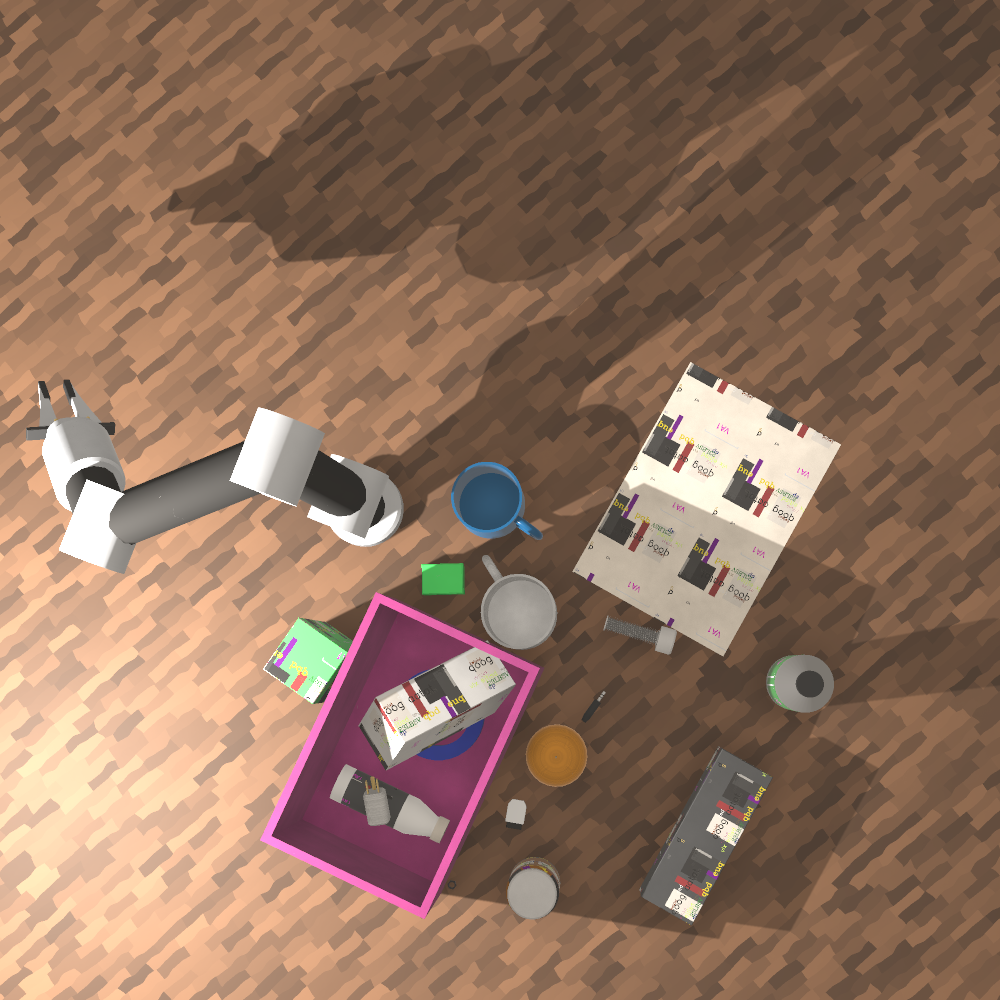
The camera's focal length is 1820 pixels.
Roughly how far is the charger at (376, 804) from the bolt at (657, 638) in the actual scene? -> Straight line: 1.3 ft.
Roughly how far is pixel (388, 183) from pixel (494, 742) in the actual scene? -> Straight line: 2.3 ft.
Roughly how far is the mug at (490, 501) from the box at (435, 705) in the actual scene? -> Straight line: 1.0 ft.
Roughly how far is pixel (623, 576) from pixel (470, 815) in the actual scene? -> Straight line: 1.3 ft.
